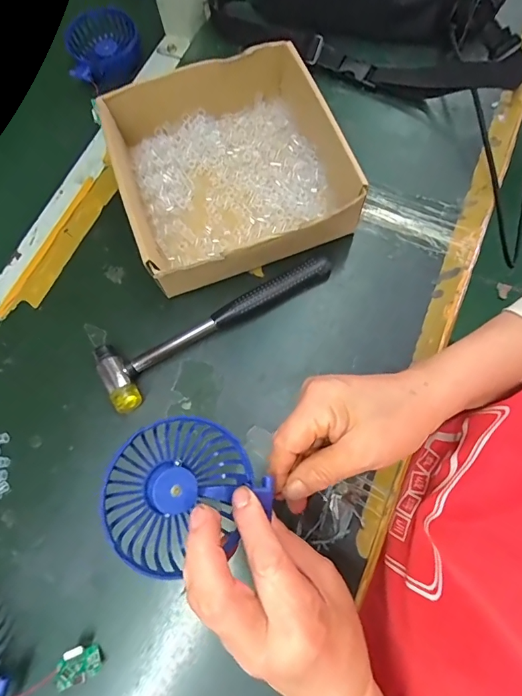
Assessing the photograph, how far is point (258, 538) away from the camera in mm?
231

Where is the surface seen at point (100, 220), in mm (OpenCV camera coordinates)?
(-166, -132, 433)

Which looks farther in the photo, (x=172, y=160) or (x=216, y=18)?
(x=216, y=18)

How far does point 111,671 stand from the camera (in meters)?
0.316

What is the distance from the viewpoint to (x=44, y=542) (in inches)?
13.63

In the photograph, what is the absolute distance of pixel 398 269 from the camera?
0.412m

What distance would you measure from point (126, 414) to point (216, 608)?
0.208m

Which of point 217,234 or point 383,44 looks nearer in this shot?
point 217,234

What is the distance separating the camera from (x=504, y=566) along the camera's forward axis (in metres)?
0.215

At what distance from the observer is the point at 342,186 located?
0.417 metres

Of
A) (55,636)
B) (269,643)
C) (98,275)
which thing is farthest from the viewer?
(98,275)

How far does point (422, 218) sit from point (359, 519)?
29.8 cm

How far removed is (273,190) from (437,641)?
0.394 meters

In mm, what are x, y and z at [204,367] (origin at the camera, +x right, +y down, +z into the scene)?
(-52, 18, 389)

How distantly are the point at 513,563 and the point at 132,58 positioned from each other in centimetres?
60.8

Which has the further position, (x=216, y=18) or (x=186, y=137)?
(x=216, y=18)

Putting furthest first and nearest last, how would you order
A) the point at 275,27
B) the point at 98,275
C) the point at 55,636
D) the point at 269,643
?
the point at 275,27, the point at 98,275, the point at 55,636, the point at 269,643

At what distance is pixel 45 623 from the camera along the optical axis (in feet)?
1.095

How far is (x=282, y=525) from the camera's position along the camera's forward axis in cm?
27.3

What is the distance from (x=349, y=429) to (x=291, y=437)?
0.125 feet

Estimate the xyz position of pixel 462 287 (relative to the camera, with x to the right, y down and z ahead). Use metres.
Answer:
(0.197, -0.059, 0.409)

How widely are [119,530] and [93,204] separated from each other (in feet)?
1.097

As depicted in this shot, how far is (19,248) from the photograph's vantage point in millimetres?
433
